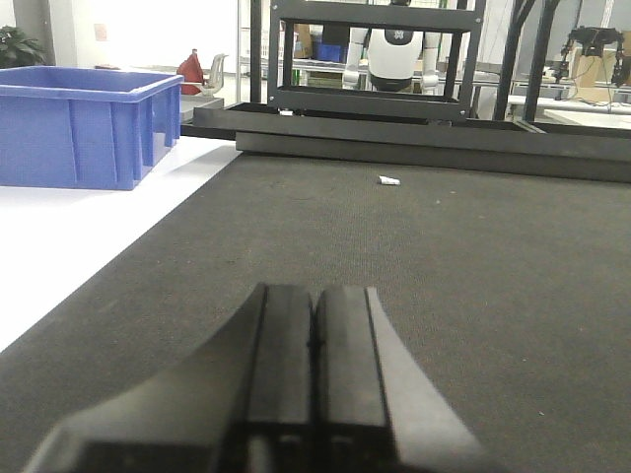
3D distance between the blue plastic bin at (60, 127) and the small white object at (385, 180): 525 mm
